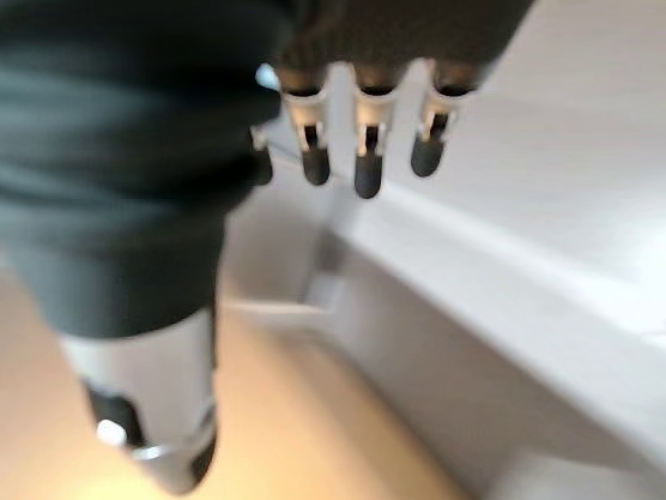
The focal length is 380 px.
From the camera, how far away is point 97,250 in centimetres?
8.3

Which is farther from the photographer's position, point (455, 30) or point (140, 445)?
point (140, 445)

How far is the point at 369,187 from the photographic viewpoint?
197 mm

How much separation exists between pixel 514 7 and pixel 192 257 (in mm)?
94

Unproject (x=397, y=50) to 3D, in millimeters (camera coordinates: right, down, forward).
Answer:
(14, -43, 87)

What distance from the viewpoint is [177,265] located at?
10.4cm

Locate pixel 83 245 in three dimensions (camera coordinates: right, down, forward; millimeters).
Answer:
(-55, -1, 81)

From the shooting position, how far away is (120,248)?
8.6cm

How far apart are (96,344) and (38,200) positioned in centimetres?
5.5

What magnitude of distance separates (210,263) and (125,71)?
0.067 meters

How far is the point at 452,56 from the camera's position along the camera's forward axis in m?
0.093

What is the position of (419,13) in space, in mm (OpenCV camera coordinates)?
(17, -46, 78)

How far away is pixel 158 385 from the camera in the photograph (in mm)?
130

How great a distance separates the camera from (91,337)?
11.0cm

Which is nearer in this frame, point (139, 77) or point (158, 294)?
point (139, 77)

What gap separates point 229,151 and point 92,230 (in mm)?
34

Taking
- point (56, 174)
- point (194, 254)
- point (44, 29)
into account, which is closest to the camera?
point (44, 29)

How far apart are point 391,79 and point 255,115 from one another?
0.075 metres

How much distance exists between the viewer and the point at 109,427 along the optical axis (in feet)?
0.442

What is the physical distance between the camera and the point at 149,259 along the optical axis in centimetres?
9.7

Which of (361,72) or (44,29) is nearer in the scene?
(44,29)

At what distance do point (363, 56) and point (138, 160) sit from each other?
53 mm

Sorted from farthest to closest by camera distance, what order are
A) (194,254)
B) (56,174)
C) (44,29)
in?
(194,254), (56,174), (44,29)
